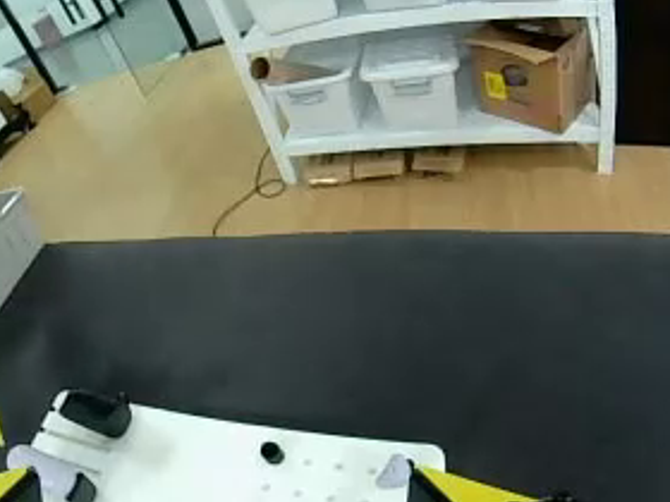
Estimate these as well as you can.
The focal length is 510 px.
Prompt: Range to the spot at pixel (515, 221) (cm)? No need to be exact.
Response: 145

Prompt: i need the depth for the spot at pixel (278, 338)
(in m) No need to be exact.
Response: 0.36

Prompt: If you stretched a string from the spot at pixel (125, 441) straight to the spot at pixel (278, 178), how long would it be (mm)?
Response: 1653

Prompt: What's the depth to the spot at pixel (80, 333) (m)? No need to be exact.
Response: 0.41

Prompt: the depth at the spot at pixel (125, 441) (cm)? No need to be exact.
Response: 31

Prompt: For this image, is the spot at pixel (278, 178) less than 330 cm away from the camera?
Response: yes

